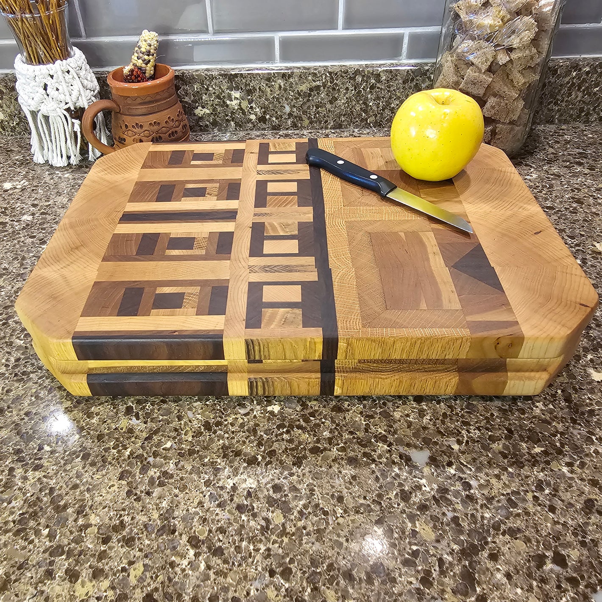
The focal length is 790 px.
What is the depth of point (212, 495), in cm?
56.7
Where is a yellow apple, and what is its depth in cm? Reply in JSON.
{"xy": [436, 133], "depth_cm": 70.5}
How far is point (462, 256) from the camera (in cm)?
65.3
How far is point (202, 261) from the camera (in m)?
0.65
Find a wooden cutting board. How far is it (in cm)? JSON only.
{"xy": [299, 277], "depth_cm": 63.4}
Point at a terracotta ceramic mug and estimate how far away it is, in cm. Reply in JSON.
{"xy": [140, 111], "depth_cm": 82.8}
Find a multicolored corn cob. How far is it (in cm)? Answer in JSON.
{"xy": [143, 59], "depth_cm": 82.2}
